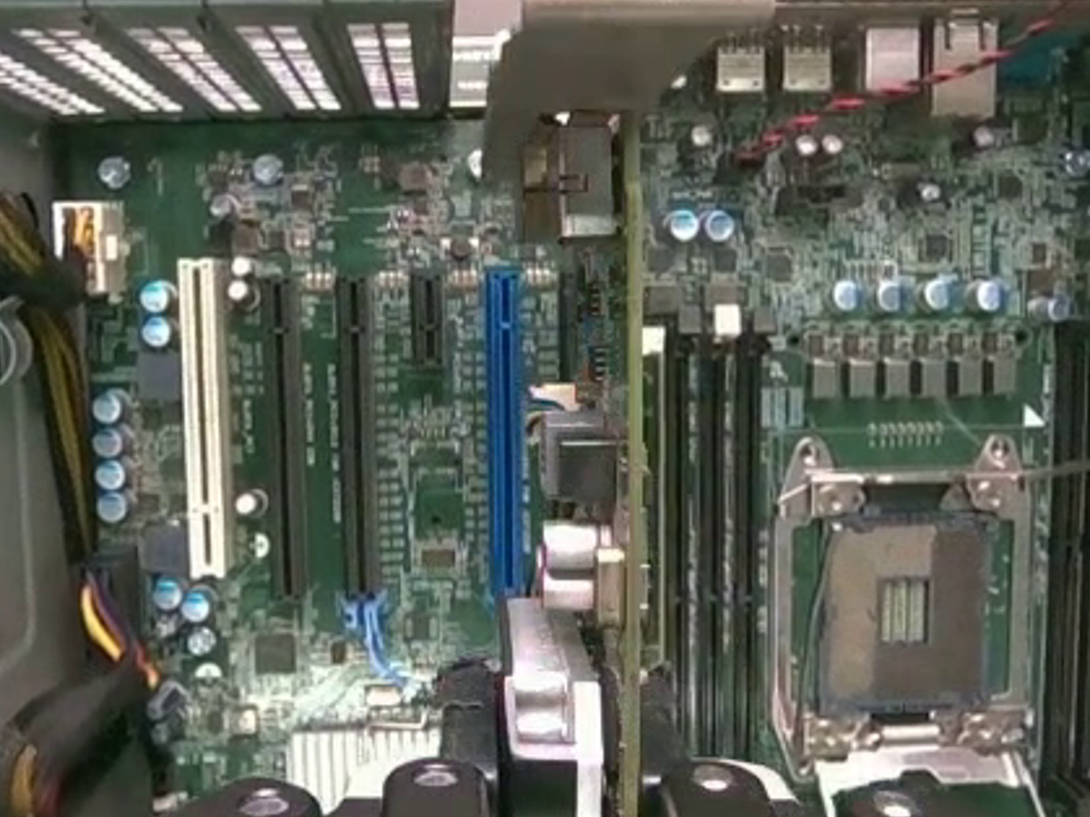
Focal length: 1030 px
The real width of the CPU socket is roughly 7.6 centimetres.
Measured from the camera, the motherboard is 29.0 centimetres away.
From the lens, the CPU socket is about 29.8 centimetres away.
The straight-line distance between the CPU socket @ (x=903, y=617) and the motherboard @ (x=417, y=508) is 14.6 centimetres.
